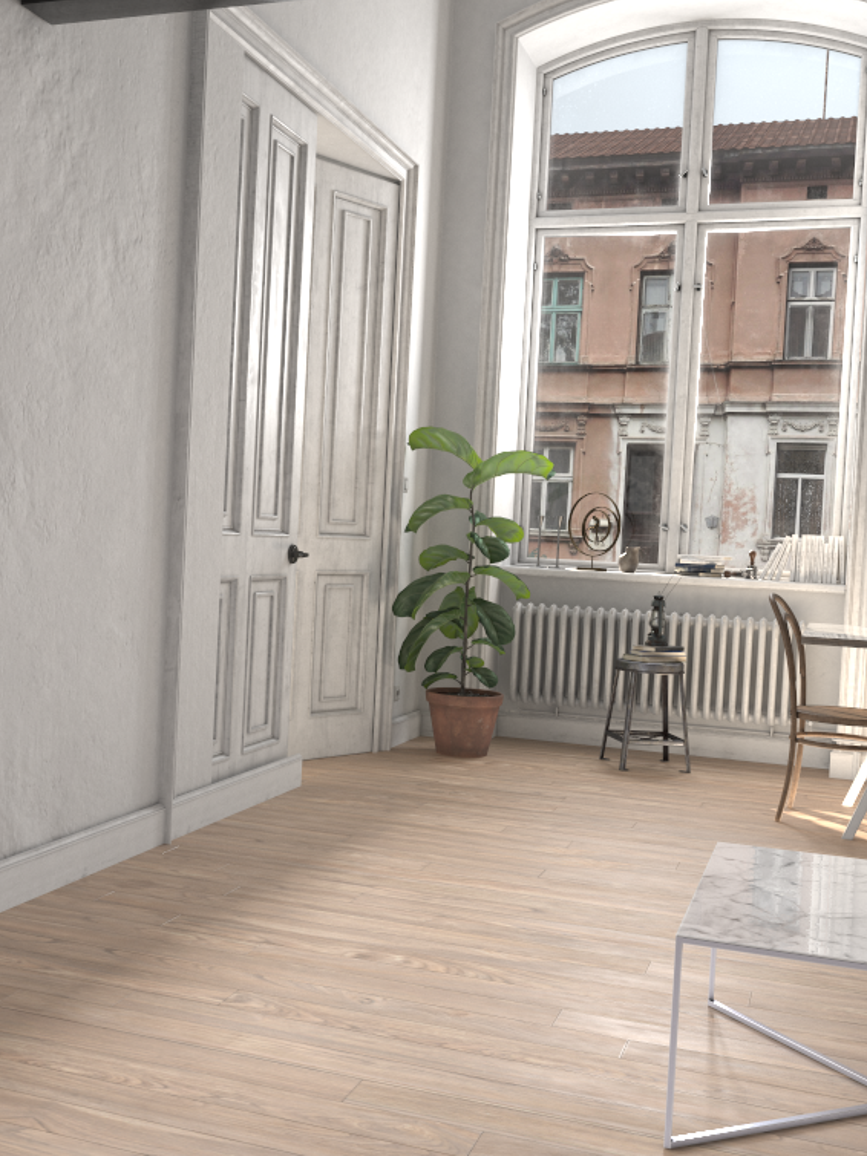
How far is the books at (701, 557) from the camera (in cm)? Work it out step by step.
Opposite edges: (676, 557), (731, 558)
True size ≈ 29.1 cm
Size in pixels = √((731 − 676)² + (558 − 557)²) = 55 px
Focal length ≈ 1360 px
Depth = focal length × true size / size in pixels = 1360 × 29.1 / 55 = 719.6 cm
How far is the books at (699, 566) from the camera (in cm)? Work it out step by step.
Opposite edges: (675, 566), (723, 569)
True size ≈ 25.6 cm
Size in pixels = √((723 − 675)² + (569 − 566)²) = 48 px
Depth = focal length × true size / size in pixels = 1360 × 25.6 / 48 = 725.3 cm
